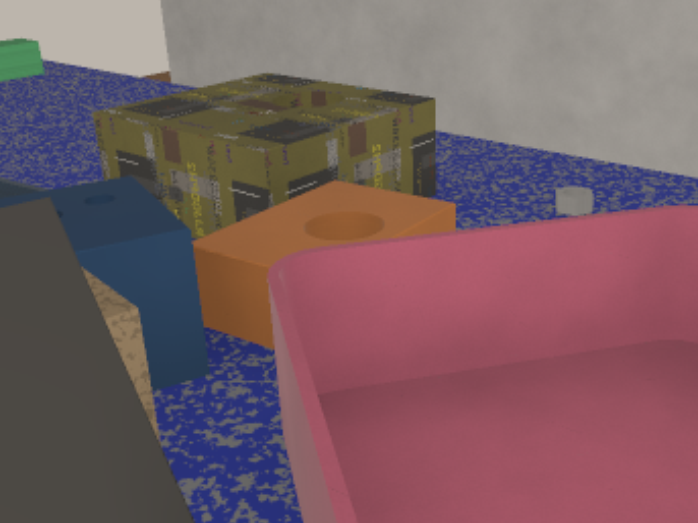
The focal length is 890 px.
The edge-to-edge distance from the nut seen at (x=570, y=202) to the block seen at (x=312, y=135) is 2.3 inches.
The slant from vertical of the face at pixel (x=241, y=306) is 0°.
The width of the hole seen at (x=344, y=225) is 1.1 inches.
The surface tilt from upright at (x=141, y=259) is 0°.
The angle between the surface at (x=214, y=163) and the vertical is 0°.
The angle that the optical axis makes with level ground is 23°.
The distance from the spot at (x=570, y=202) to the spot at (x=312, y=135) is 4.8 inches.
